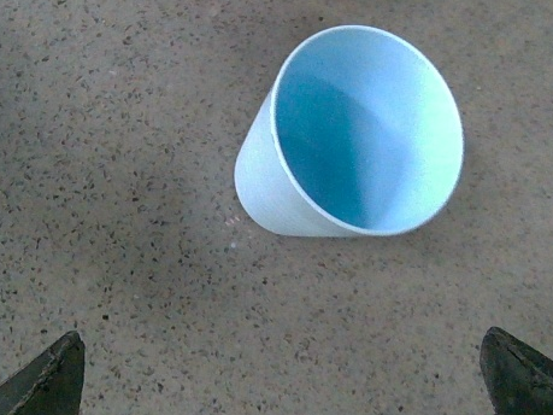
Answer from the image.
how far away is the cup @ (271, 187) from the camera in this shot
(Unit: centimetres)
about 17.8 cm

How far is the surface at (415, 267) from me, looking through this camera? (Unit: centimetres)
about 26.9 cm

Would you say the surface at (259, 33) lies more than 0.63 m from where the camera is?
no

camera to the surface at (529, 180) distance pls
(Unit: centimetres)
about 31.5 cm

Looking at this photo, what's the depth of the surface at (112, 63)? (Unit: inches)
about 9.0 in

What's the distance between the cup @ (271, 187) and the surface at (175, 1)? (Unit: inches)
about 5.1 in

